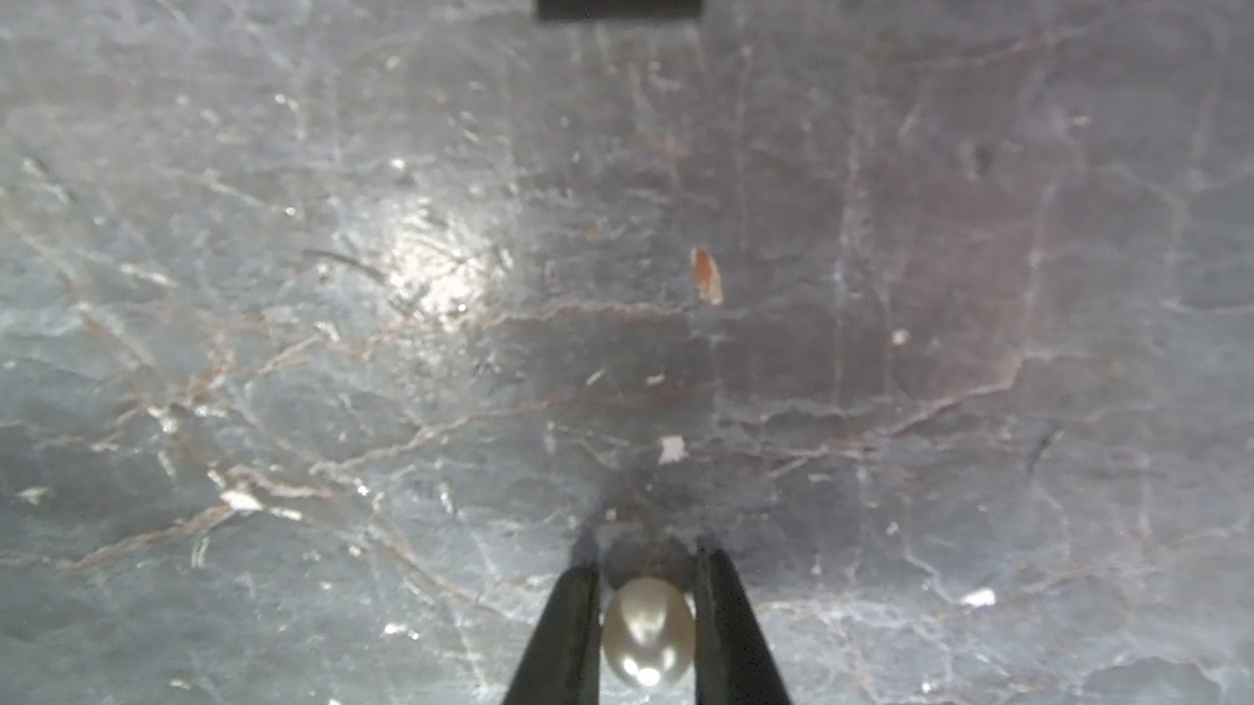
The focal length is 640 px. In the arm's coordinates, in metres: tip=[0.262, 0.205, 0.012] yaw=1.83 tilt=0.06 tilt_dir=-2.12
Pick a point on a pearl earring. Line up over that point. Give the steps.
Pearl earring: at (649, 631)
Where the gripper would land: (642, 621)
Gap right in the image ~ 0.001 m
Gap up in the image ~ 0.001 m
Image right, in the arm's axes = (cos(yaw), sin(yaw)) = (cos(1.83), sin(1.83)) = (-0.256, 0.967)
Image up, in the arm's axes = (-sin(yaw), cos(yaw)) = (-0.967, -0.256)
Move = gap right * image right + gap up * image up = 0.001 * (-0.256, 0.967) + 0.001 * (-0.967, -0.256) = (-0.001, 0.001) m
Goal = tip + move = (0.262, 0.205) + (-0.001, 0.001) = (0.261, 0.206) m
Distance to move = sqrt((-0.001)**2 + 0.001**2) = 0.001 m
Lined up before the move (within 0.02 m)? 0.001 < 0.02, so yes
